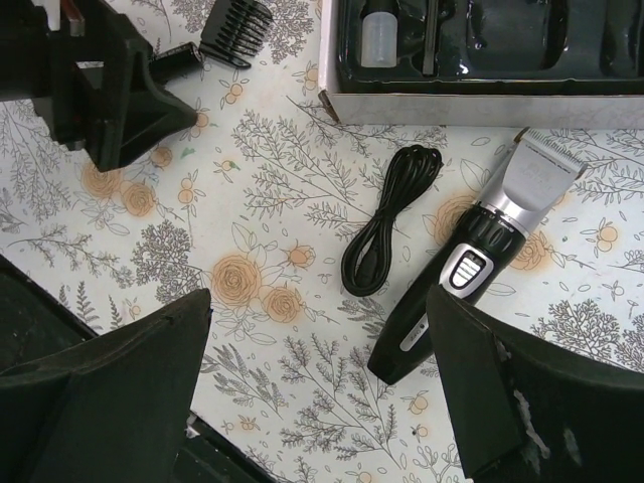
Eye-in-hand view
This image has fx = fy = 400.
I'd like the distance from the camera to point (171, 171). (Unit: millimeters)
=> roughly 314 mm
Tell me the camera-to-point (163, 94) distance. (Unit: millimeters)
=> roughly 251 mm
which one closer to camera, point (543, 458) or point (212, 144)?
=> point (543, 458)
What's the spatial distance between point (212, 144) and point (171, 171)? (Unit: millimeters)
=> roughly 41 mm
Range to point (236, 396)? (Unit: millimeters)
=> roughly 304 mm
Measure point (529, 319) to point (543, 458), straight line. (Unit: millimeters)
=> roughly 213 mm
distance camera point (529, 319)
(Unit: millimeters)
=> roughly 261 mm
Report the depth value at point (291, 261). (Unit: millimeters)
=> roughly 294 mm
